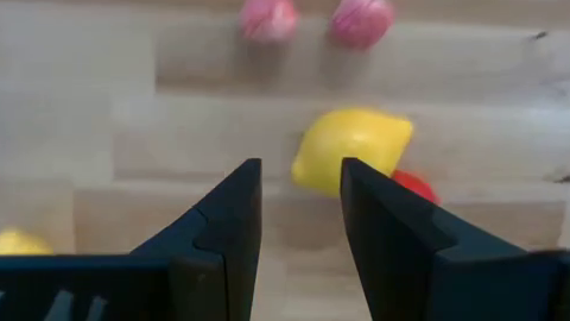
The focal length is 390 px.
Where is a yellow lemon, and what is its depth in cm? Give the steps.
Location: (366, 134)
Edges: (304, 135), (396, 167)
Apparent span = √((396 - 304)² + (167 - 135)²) = 97 px
Actual span ≈ 4.6 cm
Distance = focal length · actual span / apparent span = 390 · 4.6 / 97 = 18.5 cm
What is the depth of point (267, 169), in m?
0.217
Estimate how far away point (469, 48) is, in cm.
21.4
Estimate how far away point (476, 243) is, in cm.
6.0
